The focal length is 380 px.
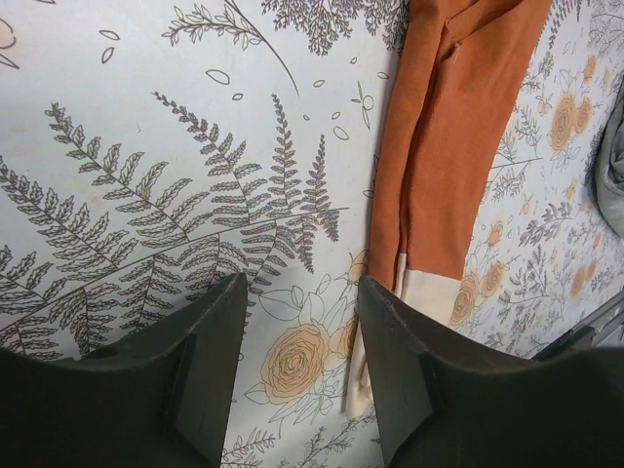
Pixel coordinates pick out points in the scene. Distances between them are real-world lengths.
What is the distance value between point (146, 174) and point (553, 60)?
0.966 feet

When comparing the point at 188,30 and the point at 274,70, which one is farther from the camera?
the point at 274,70

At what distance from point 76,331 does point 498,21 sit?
9.02 inches

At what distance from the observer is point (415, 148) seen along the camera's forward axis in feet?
0.610

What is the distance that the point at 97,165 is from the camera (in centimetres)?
11.2

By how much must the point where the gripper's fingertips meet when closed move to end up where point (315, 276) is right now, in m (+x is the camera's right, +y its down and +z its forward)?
(0.006, 0.000, 0.028)

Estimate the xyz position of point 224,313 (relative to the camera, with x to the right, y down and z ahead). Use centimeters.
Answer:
(-2.4, 2.3, 11.4)

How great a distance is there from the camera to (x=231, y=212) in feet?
0.470

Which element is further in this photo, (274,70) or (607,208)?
(607,208)

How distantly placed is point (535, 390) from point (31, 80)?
12.6 centimetres

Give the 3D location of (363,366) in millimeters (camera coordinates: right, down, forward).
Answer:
(32, 70, 208)

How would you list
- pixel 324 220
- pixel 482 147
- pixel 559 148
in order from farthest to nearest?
pixel 559 148 > pixel 482 147 > pixel 324 220

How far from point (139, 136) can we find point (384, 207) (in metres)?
0.114

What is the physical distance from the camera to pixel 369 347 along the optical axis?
0.125 metres

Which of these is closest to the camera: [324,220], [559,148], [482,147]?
[324,220]

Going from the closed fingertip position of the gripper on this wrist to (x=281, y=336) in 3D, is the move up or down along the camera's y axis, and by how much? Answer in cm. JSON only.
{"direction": "down", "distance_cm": 2.7}

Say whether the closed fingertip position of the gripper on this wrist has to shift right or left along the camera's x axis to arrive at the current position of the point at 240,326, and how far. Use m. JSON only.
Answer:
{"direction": "left", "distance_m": 0.022}

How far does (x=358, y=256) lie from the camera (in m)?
0.192

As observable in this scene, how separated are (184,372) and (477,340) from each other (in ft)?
0.926

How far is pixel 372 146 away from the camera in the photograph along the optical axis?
0.592 ft

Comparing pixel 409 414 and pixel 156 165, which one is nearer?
pixel 409 414

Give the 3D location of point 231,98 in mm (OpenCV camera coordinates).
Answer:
(-25, -48, 133)

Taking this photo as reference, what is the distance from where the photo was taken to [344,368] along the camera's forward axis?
20.7cm

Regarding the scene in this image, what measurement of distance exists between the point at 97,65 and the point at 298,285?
4.38 inches

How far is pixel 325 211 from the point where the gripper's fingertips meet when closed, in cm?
3.9

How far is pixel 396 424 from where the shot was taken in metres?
0.089

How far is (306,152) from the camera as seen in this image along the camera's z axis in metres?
0.158
